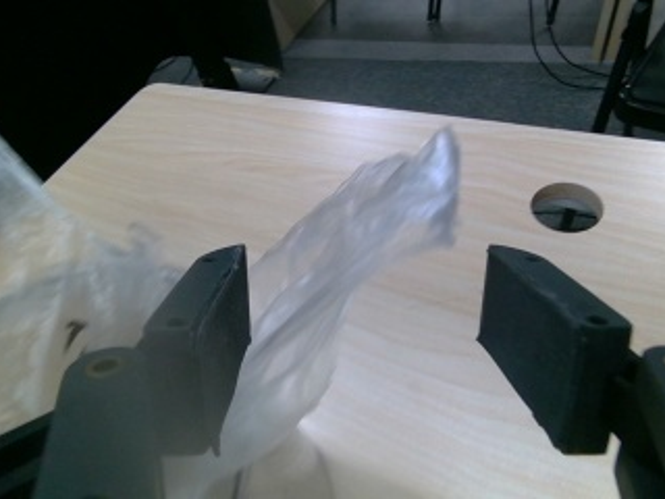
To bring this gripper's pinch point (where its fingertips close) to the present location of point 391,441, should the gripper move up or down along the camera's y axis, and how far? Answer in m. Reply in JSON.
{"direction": "down", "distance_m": 0.112}

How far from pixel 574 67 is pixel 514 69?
168mm

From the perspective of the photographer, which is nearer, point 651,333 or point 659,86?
point 651,333

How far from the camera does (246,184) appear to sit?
446 mm

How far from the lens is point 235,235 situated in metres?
0.41

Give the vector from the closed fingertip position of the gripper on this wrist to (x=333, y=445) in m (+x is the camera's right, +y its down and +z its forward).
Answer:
(-0.007, 0.117, 0.172)

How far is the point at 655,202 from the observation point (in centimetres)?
32.8

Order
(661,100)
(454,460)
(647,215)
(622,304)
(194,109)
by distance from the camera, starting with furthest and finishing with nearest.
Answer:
(661,100)
(194,109)
(647,215)
(622,304)
(454,460)

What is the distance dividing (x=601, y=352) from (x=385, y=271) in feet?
0.92

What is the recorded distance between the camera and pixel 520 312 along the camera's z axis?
0.09 meters

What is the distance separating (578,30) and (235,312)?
1.72 metres

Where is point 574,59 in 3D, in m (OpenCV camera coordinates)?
(0.732, -0.575, 1.365)

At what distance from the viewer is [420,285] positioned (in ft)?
1.10

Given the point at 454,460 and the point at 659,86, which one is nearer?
the point at 454,460

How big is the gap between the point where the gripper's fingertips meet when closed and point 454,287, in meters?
0.23

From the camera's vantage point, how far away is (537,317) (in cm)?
8.1

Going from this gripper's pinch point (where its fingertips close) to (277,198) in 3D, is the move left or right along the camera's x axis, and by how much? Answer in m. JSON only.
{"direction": "left", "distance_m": 0.059}

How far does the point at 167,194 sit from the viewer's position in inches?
18.41

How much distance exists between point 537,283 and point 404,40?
5.814ft

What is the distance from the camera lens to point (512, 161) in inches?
15.07

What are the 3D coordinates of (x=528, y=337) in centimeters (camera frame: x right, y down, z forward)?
(3.7, 1.6, 8.4)

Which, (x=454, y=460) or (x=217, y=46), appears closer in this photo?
(x=454, y=460)

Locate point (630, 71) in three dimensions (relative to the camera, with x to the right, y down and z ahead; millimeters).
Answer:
(498, -297, 754)

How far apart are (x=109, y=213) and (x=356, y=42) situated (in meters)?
1.49

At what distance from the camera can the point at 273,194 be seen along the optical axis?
0.43m

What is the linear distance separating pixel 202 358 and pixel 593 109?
1.43 m

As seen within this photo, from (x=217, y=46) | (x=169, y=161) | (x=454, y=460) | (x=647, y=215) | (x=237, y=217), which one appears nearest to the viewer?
(x=454, y=460)
